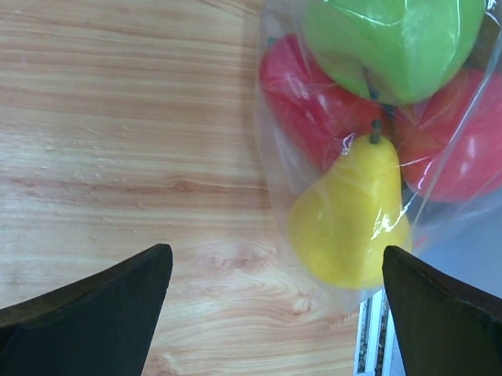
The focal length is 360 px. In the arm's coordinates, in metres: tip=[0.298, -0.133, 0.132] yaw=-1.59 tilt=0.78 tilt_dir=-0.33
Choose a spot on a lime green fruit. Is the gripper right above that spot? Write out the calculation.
Lime green fruit: at (395, 37)
Going straight down, the gripper lands at: (235, 213)
Gap right in the picture ≈ 0.044 m
Gap up in the picture ≈ 0.086 m
Picture right, in the arm's axes = (cos(yaw), sin(yaw)) = (cos(-1.59), sin(-1.59)) = (-0.019, -1.000)
Picture up, in the arm's axes = (-sin(yaw), cos(yaw)) = (1.000, -0.019)
Move = gap right × picture right + gap up × picture up = 0.044 × (-0.019, -1.000) + 0.086 × (1.000, -0.019) = (0.085, -0.046) m
Target = tip + move = (0.298, -0.133) + (0.085, -0.046) = (0.383, -0.179) m
Length of the move = √(0.085² + (-0.046)²) = 0.097 m
Lined up (within 0.02 m)? 0.097 ≥ 0.02, so no
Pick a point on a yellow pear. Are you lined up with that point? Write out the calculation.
Yellow pear: at (353, 215)
Going straight down, the gripper lands at: (235, 213)
Gap right in the picture ≈ 0.050 m
Gap up in the picture ≈ 0.010 m
Picture right, in the arm's axes = (cos(yaw), sin(yaw)) = (cos(-1.59), sin(-1.59)) = (-0.019, -1.000)
Picture up, in the arm's axes = (-sin(yaw), cos(yaw)) = (1.000, -0.019)
Move = gap right × picture right + gap up × picture up = 0.050 × (-0.019, -1.000) + 0.010 × (1.000, -0.019) = (0.009, -0.050) m
Target = tip + move = (0.298, -0.133) + (0.009, -0.050) = (0.307, -0.183) m
Length of the move = √(0.009² + (-0.050)²) = 0.051 m
Lined up (within 0.02 m)? 0.051 ≥ 0.02, so no
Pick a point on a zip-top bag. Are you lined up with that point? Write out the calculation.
Zip-top bag: at (277, 165)
Going straight down, the gripper lands at: (235, 213)
Gap right in the picture ≈ 0.031 m
Gap up in the picture ≈ 0.034 m
Picture right, in the arm's axes = (cos(yaw), sin(yaw)) = (cos(-1.59), sin(-1.59)) = (-0.019, -1.000)
Picture up, in the arm's axes = (-sin(yaw), cos(yaw)) = (1.000, -0.019)
Move = gap right × picture right + gap up × picture up = 0.031 × (-0.019, -1.000) + 0.034 × (1.000, -0.019) = (0.033, -0.032) m
Target = tip + move = (0.298, -0.133) + (0.033, -0.032) = (0.331, -0.165) m
Length of the move = √(0.033² + (-0.032)²) = 0.046 m
Lined up (within 0.02 m)? 0.046 ≥ 0.02, so no
